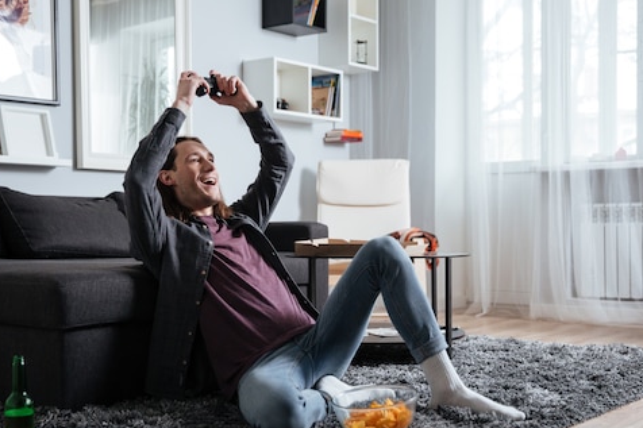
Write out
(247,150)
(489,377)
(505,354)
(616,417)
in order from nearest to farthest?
(616,417)
(489,377)
(505,354)
(247,150)

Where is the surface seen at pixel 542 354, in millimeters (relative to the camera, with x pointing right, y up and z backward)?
(845, -538, -3304)

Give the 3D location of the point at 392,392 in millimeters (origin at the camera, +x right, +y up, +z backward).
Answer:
(170, -428, -2085)

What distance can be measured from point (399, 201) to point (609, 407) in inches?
101

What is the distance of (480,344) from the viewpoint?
3617mm

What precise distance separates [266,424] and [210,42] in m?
2.96

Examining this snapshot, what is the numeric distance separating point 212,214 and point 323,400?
73 cm

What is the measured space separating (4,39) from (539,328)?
281 cm

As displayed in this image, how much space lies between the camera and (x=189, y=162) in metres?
2.45

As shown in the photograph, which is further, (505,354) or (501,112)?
(501,112)

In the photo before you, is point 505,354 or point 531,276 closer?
point 505,354

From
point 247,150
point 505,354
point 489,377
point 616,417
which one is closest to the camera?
point 616,417

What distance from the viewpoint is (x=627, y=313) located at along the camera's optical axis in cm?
454

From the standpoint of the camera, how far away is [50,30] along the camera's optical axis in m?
3.79

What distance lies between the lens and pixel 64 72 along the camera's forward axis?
3.85 metres

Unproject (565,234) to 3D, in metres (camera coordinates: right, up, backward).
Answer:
(1.34, -0.11, -4.77)

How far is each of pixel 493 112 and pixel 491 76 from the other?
22 centimetres

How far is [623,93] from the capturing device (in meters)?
4.62

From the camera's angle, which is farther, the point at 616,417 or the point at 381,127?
the point at 381,127

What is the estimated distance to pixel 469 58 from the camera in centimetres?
519

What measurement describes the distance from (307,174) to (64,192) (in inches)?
66.0

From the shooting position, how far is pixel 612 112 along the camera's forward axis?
15.2 feet

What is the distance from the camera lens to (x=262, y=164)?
8.76 ft
